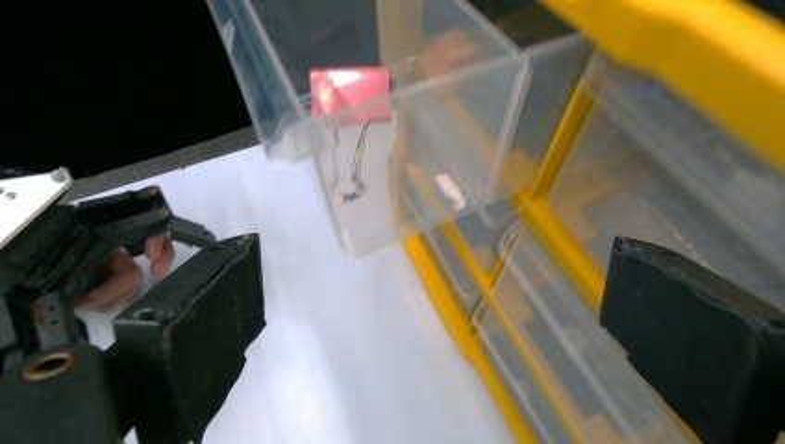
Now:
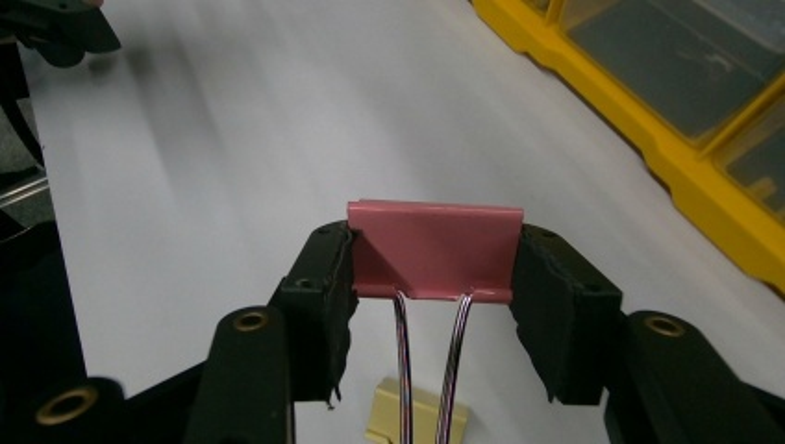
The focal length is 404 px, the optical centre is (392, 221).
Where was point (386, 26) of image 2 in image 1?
[355, 288]
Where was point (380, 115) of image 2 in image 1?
[338, 377]
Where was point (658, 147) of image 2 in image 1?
out of view
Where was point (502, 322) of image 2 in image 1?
out of view
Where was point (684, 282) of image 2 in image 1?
out of view
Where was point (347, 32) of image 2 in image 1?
[325, 288]
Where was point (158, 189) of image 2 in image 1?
hidden
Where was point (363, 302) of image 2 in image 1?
out of view
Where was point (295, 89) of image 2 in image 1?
[277, 338]
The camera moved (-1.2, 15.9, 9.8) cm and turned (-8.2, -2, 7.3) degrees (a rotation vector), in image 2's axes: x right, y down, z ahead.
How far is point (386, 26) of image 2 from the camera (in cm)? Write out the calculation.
In image 1: (355, 288)
Lens distortion: small
Corrected for the turn = (355, 288) rotated by (8.2, 2, -7.3) degrees = (375, 233)
Disparity in y = 233 − 26 = 207 px
Pixels from centre = 233 − 221 = 12 px
Depth = (focal length × move down − pixels from centre × move ahead) / disparity = (404 × 15.9 − 12 × 9.8) / 207 = (6423.6 − 117.6) / 207 = 6306 / 207 = 30.5 cm
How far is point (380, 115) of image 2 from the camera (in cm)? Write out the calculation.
In image 1: (338, 377)
Lens distortion: small
Corrected for the turn = (338, 377) rotated by (8.2, 2, -7.3) degrees = (370, 318)
Disparity in y = 318 − 115 = 203 px
Pixels from centre = 318 − 221 = 97 px
Depth = (focal length × move down − pixels from centre × move ahead) / disparity = (404 × 15.9 − 97 × 9.8) / 203 = (6423.6 − 950.6) / 203 = 5473 / 203 = 27.0 cm
